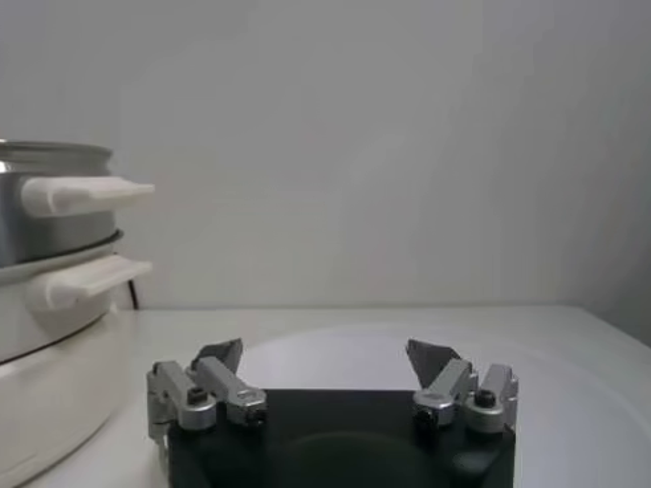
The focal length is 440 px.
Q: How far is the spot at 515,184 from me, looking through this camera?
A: 601 mm
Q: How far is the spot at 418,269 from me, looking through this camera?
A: 628 mm
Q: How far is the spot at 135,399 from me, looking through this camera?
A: 381 mm
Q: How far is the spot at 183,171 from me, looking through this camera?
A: 608 mm
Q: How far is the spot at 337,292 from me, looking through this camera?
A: 637 mm
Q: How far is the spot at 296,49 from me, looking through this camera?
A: 575 mm
